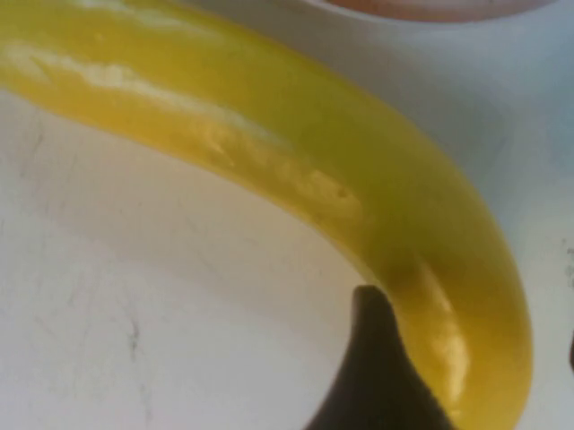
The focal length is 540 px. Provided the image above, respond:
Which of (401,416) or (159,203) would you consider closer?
(401,416)

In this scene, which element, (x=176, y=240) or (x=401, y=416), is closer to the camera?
(x=401, y=416)

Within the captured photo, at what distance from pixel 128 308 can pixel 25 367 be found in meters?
0.032

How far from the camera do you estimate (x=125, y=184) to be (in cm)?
15.5

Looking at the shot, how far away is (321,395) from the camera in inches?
6.68

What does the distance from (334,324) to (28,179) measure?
3.84 inches

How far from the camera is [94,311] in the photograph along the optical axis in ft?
0.509

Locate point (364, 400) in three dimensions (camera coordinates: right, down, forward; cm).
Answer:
(1.0, 2.3, 7.2)

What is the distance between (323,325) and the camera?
0.167m

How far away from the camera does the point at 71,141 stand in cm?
15.2

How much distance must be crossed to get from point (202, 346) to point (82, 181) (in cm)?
5.8

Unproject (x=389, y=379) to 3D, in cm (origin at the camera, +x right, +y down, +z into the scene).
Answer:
(1.5, 2.2, 7.8)

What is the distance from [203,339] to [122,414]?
0.031 m

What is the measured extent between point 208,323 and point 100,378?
34 mm

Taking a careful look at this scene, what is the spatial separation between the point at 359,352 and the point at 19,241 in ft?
0.355

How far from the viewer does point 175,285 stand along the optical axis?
15.9 centimetres

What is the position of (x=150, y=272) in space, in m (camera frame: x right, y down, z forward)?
(-0.039, 0.013, 0.157)

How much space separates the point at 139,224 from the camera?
15.6 centimetres

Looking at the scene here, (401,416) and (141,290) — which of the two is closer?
(401,416)

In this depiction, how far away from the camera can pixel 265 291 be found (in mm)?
163

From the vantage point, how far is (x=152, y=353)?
0.520 feet
